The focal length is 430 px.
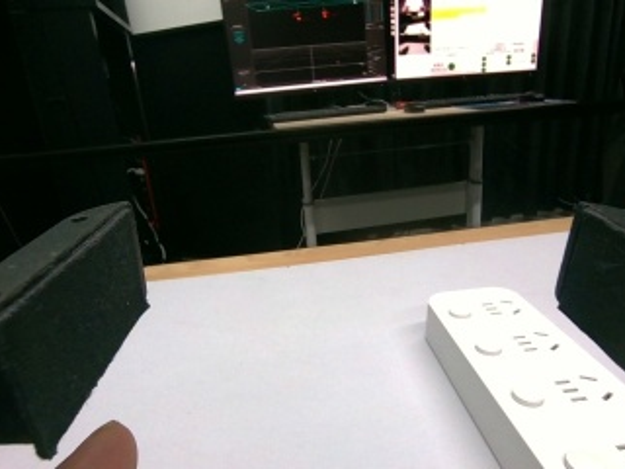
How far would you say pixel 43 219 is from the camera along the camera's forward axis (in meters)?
1.32

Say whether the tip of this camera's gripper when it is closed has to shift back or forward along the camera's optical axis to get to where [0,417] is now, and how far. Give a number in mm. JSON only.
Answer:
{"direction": "back", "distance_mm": 49}

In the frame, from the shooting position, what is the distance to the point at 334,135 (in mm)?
1213

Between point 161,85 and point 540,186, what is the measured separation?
7.061 feet

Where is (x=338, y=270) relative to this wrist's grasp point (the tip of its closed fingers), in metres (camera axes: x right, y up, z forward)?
(0.017, -0.037, 0.351)

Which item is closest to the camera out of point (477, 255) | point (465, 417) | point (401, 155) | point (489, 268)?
point (465, 417)

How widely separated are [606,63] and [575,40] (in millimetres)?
225

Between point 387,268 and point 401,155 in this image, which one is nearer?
point 387,268

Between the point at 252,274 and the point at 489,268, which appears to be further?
the point at 252,274

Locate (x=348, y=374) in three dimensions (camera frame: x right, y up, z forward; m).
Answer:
(0.025, -0.095, 0.289)

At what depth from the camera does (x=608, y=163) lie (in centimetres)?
154.5

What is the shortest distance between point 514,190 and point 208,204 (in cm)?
175.7

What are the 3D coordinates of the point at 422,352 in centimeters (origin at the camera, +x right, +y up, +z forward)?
(8.0, -8.5, 30.4)

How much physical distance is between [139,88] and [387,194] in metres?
1.25

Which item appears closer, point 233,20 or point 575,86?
point 233,20

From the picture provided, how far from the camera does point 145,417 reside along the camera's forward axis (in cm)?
26.4

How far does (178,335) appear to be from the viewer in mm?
357

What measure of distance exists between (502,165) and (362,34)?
1.25 m

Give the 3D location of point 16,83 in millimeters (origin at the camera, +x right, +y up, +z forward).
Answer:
(-804, 412, 1155)

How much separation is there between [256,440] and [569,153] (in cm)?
274.2

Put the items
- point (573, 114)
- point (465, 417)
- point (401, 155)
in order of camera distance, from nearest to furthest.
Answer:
point (465, 417)
point (573, 114)
point (401, 155)

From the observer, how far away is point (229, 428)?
248 mm

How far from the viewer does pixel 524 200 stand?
8.214 ft

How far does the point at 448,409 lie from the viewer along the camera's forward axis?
0.25 meters

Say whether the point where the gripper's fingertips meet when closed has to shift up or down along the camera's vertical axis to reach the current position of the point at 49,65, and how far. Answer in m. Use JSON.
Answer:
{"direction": "up", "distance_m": 0.520}

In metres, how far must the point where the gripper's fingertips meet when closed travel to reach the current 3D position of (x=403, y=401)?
0.18

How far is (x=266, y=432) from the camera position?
0.799ft
